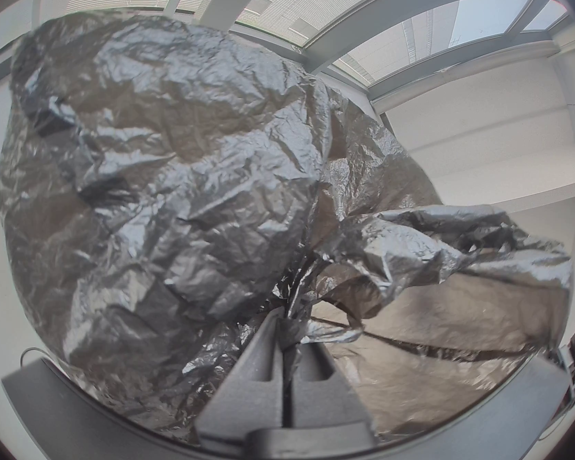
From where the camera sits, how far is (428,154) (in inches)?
70.44

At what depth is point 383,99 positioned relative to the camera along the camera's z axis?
61.86 inches

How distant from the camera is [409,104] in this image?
5.238 feet

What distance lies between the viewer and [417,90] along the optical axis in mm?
1315

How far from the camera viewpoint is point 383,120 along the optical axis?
6.308 feet

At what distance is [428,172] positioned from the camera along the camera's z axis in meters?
1.885

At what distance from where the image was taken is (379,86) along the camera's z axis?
59.17 inches
